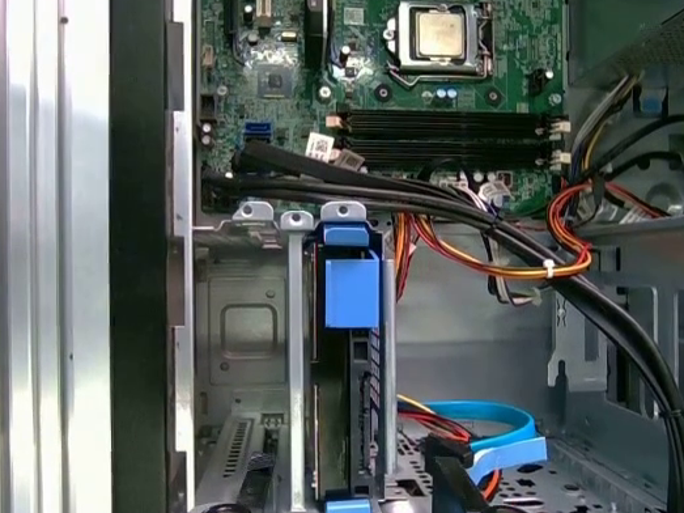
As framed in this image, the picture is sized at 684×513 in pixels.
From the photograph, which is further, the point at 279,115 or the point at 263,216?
the point at 279,115

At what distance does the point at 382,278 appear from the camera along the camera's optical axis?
0.207 metres

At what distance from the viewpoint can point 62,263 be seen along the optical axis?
0.337m

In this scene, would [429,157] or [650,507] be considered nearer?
[650,507]

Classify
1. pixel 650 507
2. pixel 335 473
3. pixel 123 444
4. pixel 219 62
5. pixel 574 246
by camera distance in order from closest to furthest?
pixel 123 444, pixel 335 473, pixel 650 507, pixel 574 246, pixel 219 62

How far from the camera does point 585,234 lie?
1.062 ft

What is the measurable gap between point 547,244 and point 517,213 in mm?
30

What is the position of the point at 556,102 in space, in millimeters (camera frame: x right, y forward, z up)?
(145, 355, 104)

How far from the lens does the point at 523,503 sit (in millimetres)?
251

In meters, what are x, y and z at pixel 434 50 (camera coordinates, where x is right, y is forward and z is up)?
(0.061, 0.343, 0.135)

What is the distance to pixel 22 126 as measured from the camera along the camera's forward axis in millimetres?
337

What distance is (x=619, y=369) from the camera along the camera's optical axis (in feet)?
1.035

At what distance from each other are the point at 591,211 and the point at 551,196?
2.9 cm

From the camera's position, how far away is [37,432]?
1.088 feet

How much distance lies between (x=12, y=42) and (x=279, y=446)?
31.4 centimetres

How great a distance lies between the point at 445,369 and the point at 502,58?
0.216 m

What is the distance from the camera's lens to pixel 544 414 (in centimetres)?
36.5
